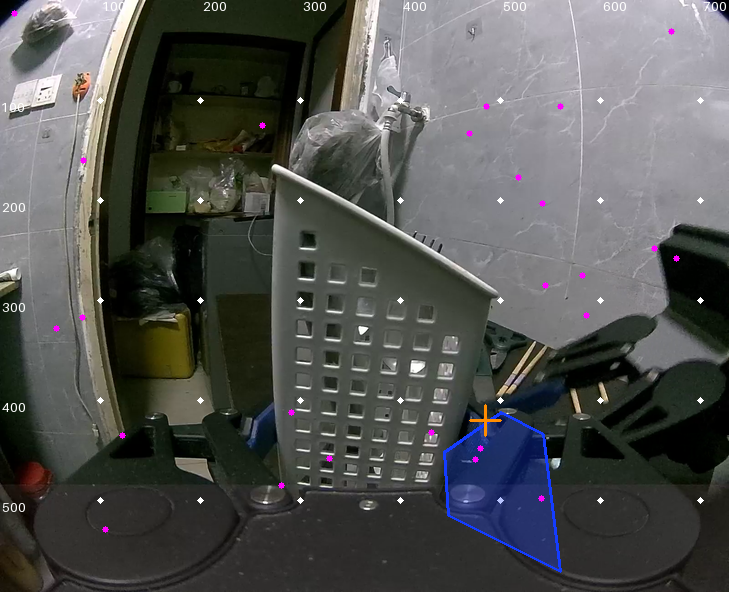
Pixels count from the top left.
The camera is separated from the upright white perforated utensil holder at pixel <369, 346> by 109 millimeters.
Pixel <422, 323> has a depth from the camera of 106 millimeters.
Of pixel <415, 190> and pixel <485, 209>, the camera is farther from pixel <415, 190>.
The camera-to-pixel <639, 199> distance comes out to 358 millimeters.
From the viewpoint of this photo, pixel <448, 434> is 115 millimeters away.
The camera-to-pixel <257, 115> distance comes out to 1805 millimeters.
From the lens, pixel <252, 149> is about 1824 millimeters away.
